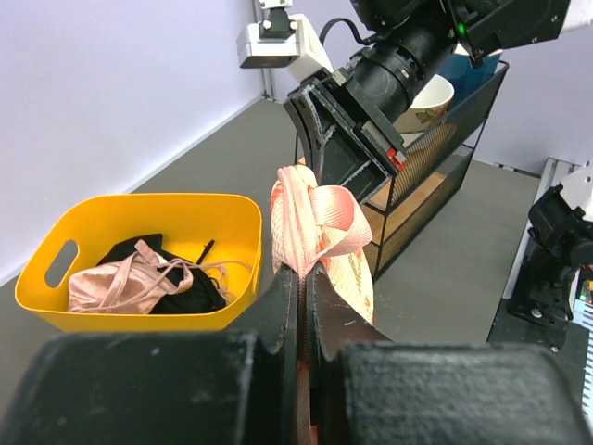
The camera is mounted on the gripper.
1. What's the depth to the spot at (x=484, y=82)?
A. 77 cm
B. 35 cm
C. 52 cm
D. 23 cm
C
2. At what distance from the camera does the spot at (x=257, y=55) appear?
A. 26 cm
B. 17 cm
A
3. Next, the distance between the spot at (x=484, y=82) and the spot at (x=257, y=55).
A. 40 cm
B. 27 cm
A
4. Let me know whether the spot at (x=359, y=195) is farther from the camera than 70 cm.
A. Yes
B. No
B
5. the spot at (x=248, y=292) vs the spot at (x=360, y=306), which is further away
A. the spot at (x=248, y=292)
B. the spot at (x=360, y=306)
A
6. Depth of the spot at (x=463, y=72) from the viewer?
A. 25 cm
B. 53 cm
C. 12 cm
B
7. Tell me the distance from the viewpoint to the spot at (x=442, y=171).
A. 65 cm
B. 106 cm
C. 174 cm
A
8. Now find how far the spot at (x=463, y=72) is from the spot at (x=360, y=306).
A. 26 cm
B. 175 cm
C. 49 cm
D. 93 cm
C
